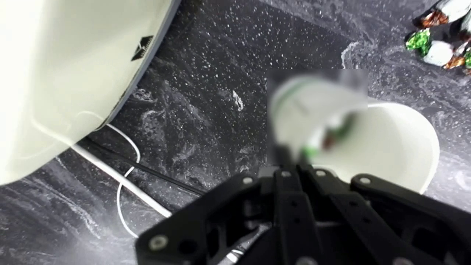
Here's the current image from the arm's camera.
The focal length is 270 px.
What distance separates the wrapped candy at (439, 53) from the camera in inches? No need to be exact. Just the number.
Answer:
10
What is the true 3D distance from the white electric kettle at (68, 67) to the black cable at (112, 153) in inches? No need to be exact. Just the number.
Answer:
7
